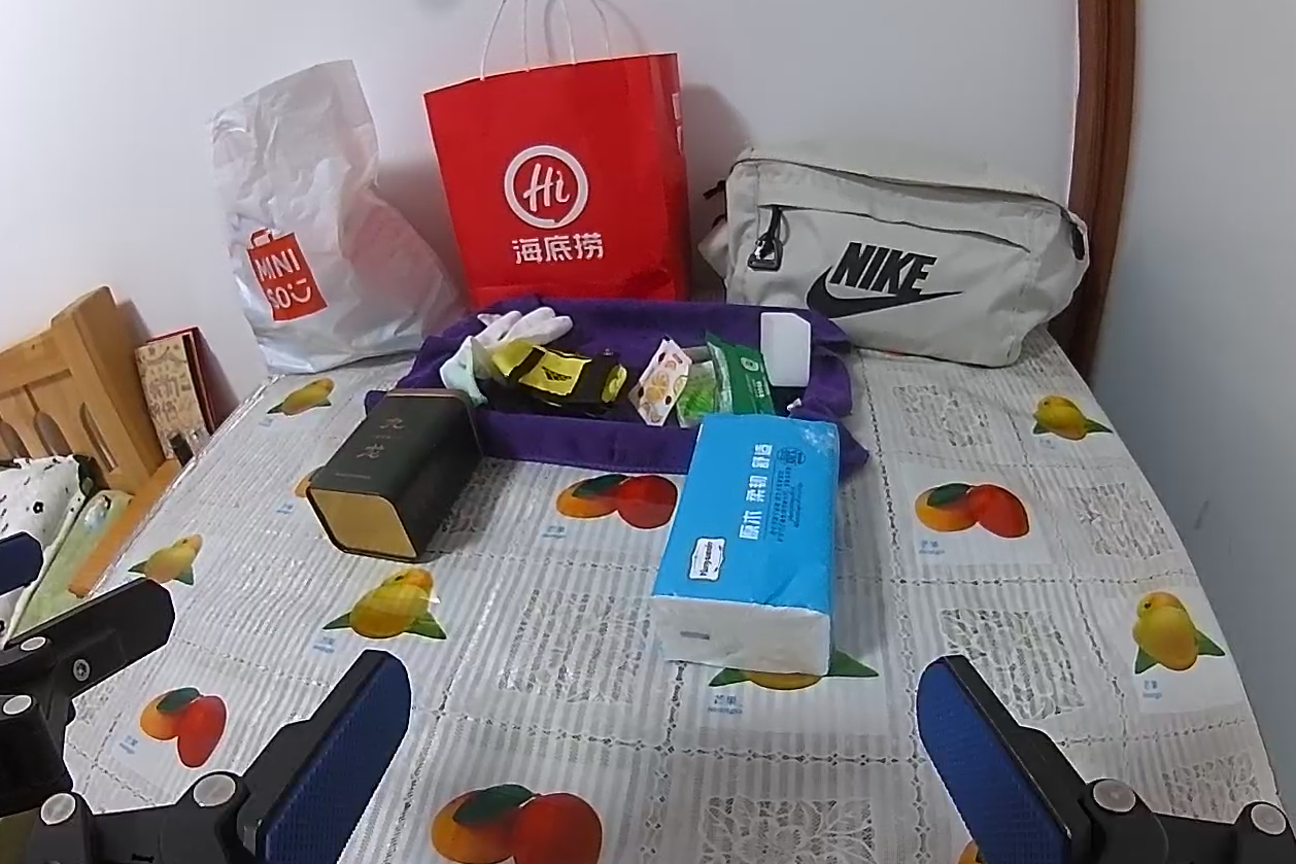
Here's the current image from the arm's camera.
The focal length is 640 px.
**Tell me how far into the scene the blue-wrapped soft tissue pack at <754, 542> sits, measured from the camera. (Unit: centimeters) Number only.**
31.8

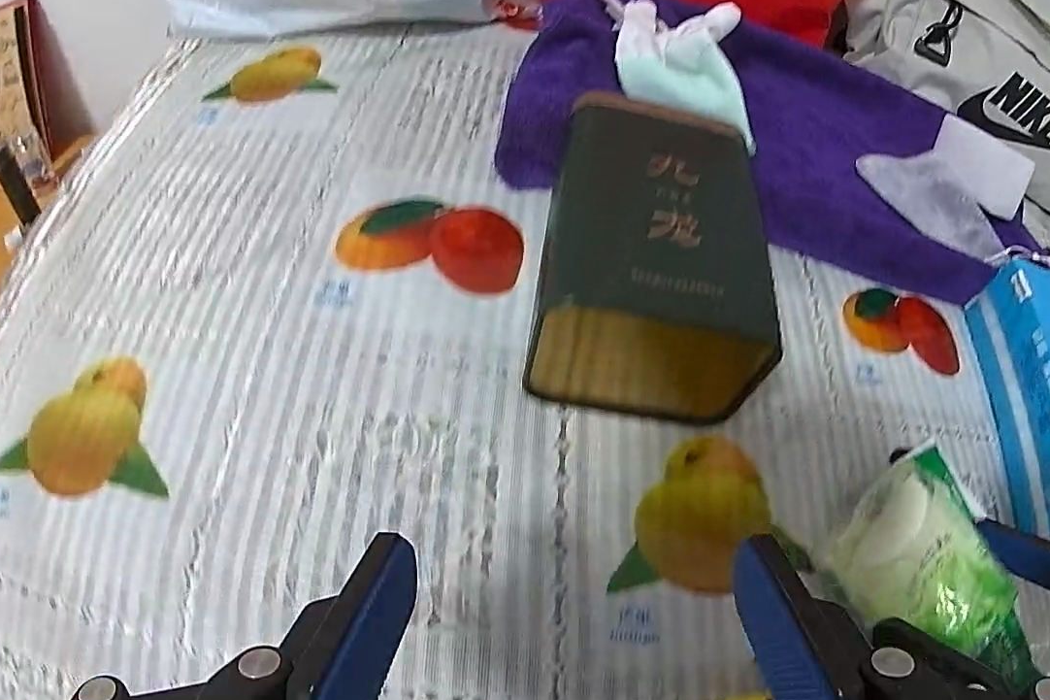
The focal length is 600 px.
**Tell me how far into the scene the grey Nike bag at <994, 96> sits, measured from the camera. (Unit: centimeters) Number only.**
37.0

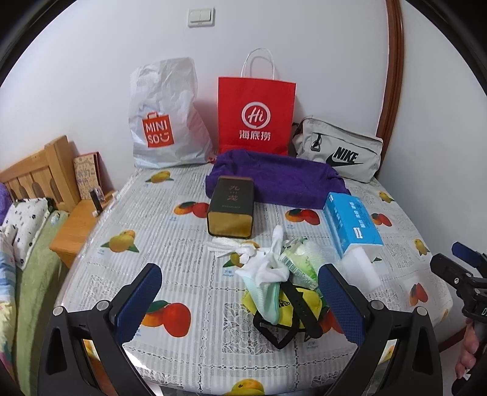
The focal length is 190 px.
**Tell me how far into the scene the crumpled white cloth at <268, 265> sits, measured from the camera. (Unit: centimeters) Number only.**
24.7

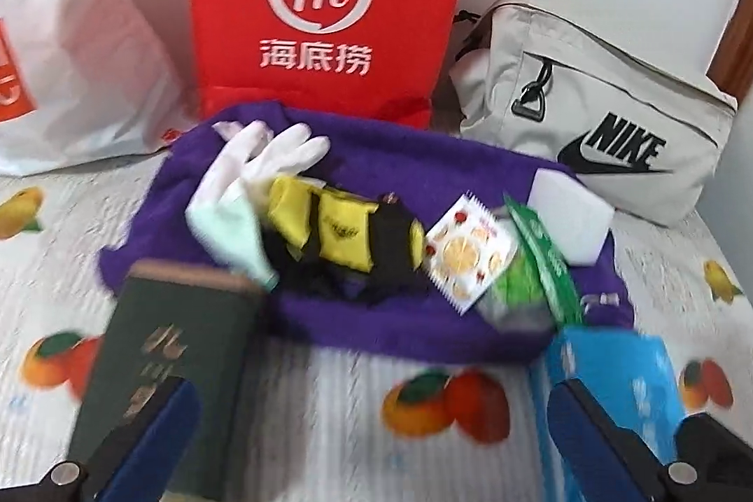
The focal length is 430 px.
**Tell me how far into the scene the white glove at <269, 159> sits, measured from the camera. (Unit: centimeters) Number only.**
32.1

